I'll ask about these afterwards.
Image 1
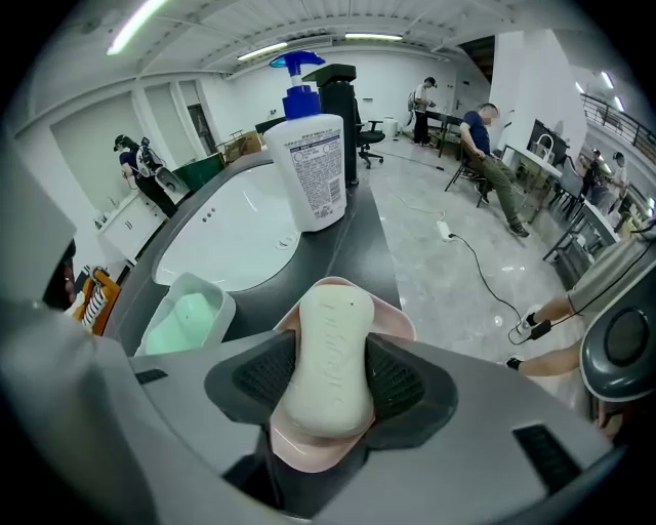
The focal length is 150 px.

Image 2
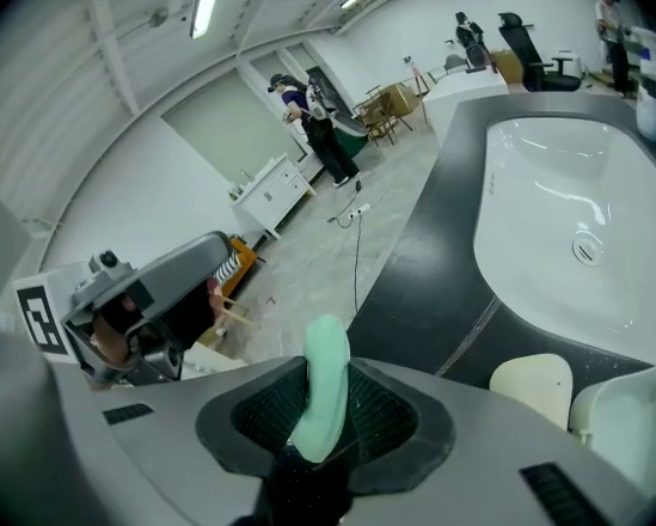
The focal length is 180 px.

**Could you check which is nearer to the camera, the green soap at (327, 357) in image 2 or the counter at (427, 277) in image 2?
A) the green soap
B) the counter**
A

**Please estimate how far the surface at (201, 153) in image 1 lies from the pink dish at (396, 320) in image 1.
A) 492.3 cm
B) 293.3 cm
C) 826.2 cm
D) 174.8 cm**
A

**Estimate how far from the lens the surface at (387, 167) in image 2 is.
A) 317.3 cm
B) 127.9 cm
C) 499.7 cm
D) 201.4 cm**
D

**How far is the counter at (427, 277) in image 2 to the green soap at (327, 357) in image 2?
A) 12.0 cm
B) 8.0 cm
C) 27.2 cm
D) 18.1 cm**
A

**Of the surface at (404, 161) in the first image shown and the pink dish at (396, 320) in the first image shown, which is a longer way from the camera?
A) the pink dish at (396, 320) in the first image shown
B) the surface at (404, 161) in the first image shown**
B

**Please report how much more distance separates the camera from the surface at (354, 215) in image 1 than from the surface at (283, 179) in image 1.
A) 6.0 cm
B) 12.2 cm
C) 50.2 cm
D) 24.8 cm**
A

